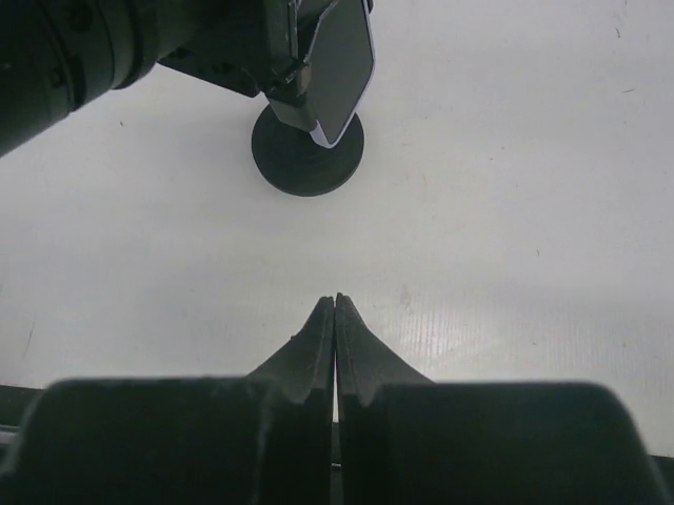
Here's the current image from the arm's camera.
Prompt: Camera distance of the spot at pixel (x=645, y=220)?
Response: It's about 15.2 inches away.

Prompt: Camera distance of the spot at pixel (x=401, y=31)?
Response: It's about 17.4 inches away.

Prompt: Camera distance of the spot at pixel (x=642, y=369)?
Response: It's about 14.1 inches away.

Prompt: Camera distance of the spot at pixel (x=125, y=352)?
Response: It's about 14.8 inches away.

Prompt: Camera distance of the spot at pixel (x=245, y=225)?
Response: It's about 15.7 inches away.

Prompt: Camera distance of the spot at pixel (x=514, y=365)?
Response: It's about 14.2 inches away.

Prompt: Camera-to-spot at pixel (x=536, y=55) range?
Response: About 16.9 inches.

